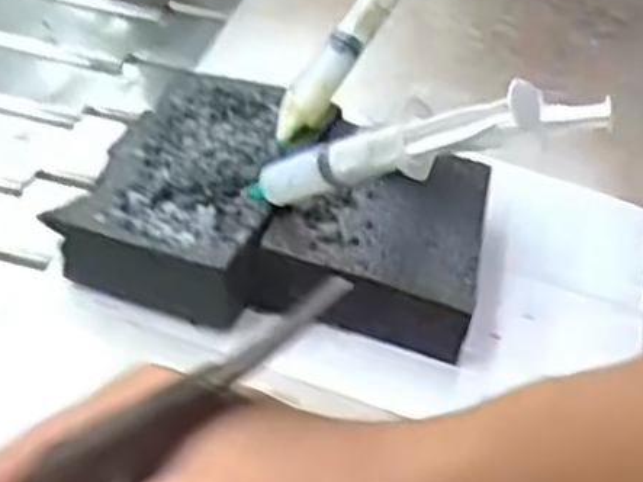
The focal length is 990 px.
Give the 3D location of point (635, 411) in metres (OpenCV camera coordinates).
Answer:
(0.092, 0.050, 0.284)

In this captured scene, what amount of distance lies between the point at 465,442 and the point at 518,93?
0.111 metres

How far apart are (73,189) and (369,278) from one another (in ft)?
0.720

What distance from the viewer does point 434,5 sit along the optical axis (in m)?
0.613

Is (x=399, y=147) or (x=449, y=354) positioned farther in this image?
(x=449, y=354)

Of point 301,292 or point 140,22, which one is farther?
point 140,22

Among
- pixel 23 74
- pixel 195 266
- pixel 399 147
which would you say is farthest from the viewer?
pixel 23 74

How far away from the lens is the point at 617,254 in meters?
0.453

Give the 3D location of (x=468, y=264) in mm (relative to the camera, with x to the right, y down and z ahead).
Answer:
(59, 10, 400)

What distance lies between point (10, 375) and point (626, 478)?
26.7 centimetres

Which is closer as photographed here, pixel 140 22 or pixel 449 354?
pixel 449 354

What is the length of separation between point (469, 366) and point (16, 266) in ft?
0.770

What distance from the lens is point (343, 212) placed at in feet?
1.355

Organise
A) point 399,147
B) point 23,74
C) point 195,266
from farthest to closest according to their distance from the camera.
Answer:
point 23,74, point 195,266, point 399,147

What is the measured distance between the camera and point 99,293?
41.2 cm

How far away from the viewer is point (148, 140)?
438 mm

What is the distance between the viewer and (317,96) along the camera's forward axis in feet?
1.452

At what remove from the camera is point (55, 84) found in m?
0.626

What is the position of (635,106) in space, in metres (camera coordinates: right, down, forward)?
(0.176, -0.075, 0.554)

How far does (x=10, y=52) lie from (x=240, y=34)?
161mm

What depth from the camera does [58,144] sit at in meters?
0.577

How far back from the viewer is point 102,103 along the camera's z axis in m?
0.609

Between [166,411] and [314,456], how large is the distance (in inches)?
1.59
